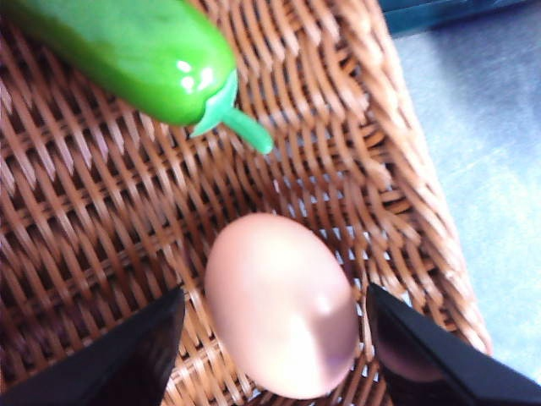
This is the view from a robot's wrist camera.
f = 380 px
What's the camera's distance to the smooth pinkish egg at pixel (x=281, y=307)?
About 107 millimetres.

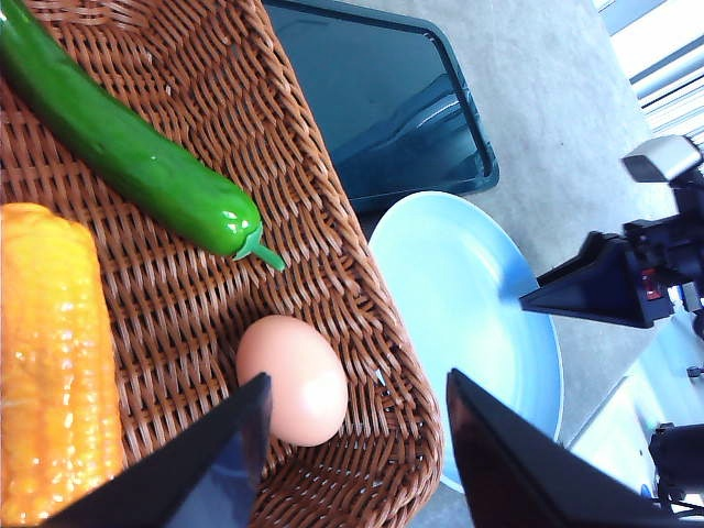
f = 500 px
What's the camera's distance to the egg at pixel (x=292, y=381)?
About 208 millimetres.

